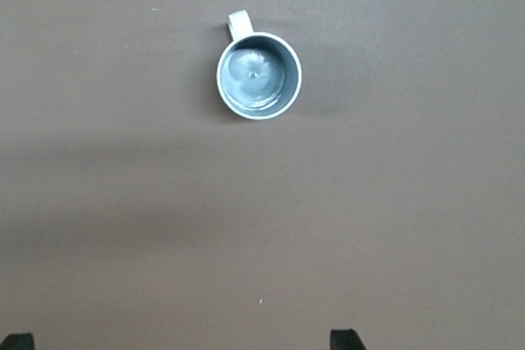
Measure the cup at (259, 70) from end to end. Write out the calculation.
Real span ≈ 9.4 cm
Edges: (249, 119), (268, 34)
Span in pixels = √((268 − 249)² + (119 − 34)²) = 87 px
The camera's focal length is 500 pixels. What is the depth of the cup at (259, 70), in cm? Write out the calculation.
Depth = focal length × real span ÷ span in pixels = 500 × 9.4 ÷ 87 = 54.0 cm
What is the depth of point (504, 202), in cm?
60.8
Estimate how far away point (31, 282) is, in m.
0.637
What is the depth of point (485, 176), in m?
0.603
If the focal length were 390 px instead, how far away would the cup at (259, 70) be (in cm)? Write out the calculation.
Depth = focal length × real span ÷ span in pixels = 390 × 9.4 ÷ 87 = 42.1 cm
